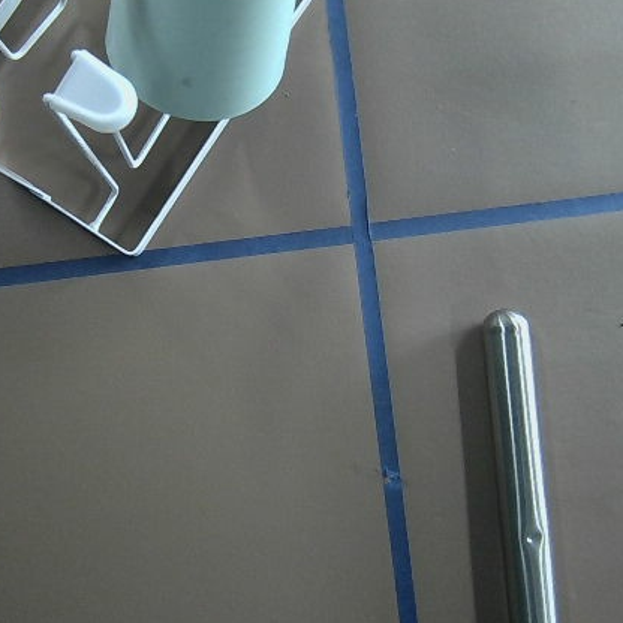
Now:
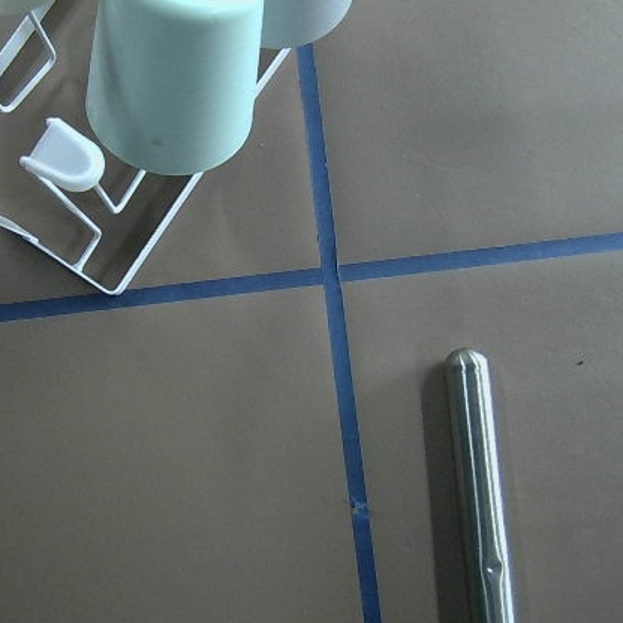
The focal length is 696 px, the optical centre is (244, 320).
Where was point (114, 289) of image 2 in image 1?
[133, 250]
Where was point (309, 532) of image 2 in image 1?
[339, 502]
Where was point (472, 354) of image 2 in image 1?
[512, 315]
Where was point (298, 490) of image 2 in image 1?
[328, 459]
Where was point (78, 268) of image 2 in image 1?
[95, 227]
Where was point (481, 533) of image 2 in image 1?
[520, 502]
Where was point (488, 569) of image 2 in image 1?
[528, 539]
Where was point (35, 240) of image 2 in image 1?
[47, 197]
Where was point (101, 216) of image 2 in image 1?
[118, 170]
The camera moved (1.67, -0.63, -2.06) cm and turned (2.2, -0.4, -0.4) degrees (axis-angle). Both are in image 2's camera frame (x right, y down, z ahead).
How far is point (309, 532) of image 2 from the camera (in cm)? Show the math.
Same point in image 1: (339, 502)
Lens distortion: small
Corrected for the turn = (339, 502) rotated by (-2.2, 0.4, 0.4) degrees = (344, 532)
Parallax in x = 344 - 309 = 35 px
Pixels from centre = 344 - 244 = 100 px
Depth = (focal length * move right - pixels from centre * move ahead) / parallax = (696 * 1.67 - 100 * (-2.06)) / 35 = (1162.32 - (-206)) / 35 = 1368.32 / 35 = 39.1 cm
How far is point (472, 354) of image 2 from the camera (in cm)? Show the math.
Same point in image 1: (512, 315)
Lens distortion: small
Corrected for the turn = (512, 315) rotated by (-2.2, 0.4, 0.4) degrees = (518, 344)
Parallax in x = 518 - 472 = 46 px
Pixels from centre = 518 - 244 = 274 px
Depth = (focal length * move right - pixels from centre * move ahead) / parallax = (696 * 1.67 - 274 * (-2.06)) / 46 = (1162.32 - (-564.44)) / 46 = 1726.76 / 46 = 37.5 cm
